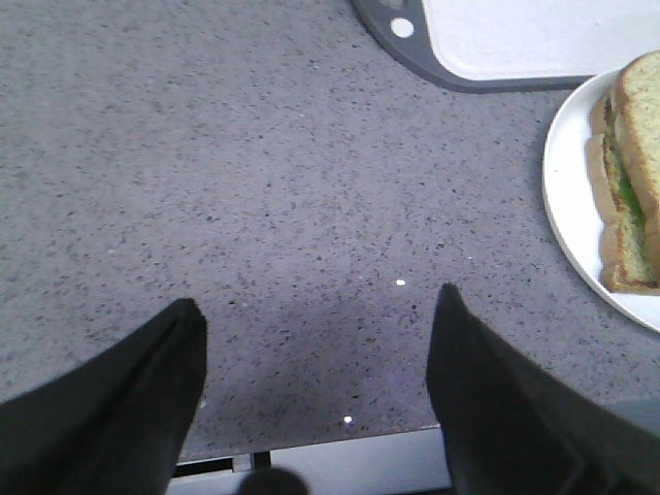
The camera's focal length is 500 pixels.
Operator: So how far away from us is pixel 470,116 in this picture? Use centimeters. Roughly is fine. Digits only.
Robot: 34
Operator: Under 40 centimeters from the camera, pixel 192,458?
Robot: yes
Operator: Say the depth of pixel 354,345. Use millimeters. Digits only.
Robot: 280
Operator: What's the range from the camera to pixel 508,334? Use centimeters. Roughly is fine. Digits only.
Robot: 29
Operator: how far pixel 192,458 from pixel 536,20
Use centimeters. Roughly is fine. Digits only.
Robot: 35
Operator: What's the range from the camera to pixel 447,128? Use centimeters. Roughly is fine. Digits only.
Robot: 33
